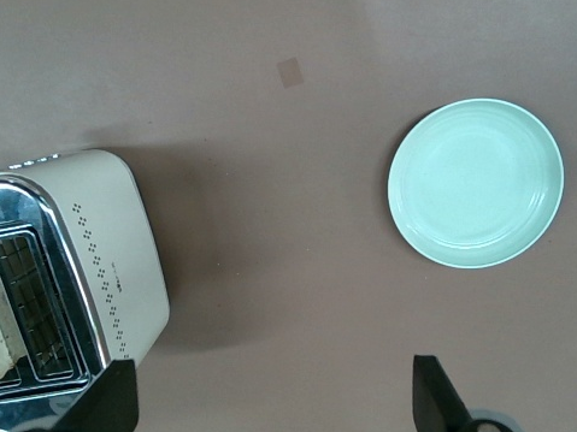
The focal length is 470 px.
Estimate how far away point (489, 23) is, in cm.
51.5
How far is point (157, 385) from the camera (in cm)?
63.8
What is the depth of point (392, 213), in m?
0.55
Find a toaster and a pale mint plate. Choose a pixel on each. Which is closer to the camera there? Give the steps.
Toaster: pixel (56, 223), depth: about 39.7 cm
Pale mint plate: pixel (476, 173), depth: about 54.7 cm
Compare the depths: 39.7 < 54.7
Closer: toaster
